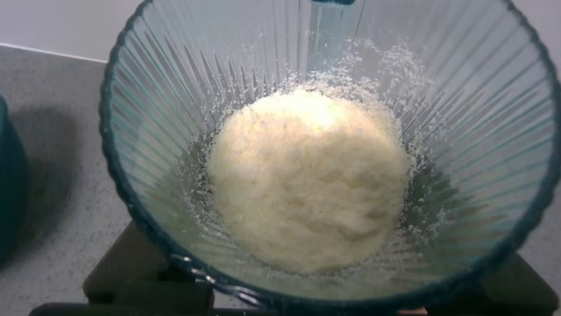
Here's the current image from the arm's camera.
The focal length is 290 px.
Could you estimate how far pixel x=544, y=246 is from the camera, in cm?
29.3

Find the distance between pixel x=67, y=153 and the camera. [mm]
333

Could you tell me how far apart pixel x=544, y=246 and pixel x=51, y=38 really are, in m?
0.662

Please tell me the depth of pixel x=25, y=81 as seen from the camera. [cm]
39.1

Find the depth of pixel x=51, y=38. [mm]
399

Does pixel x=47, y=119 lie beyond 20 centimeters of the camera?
yes

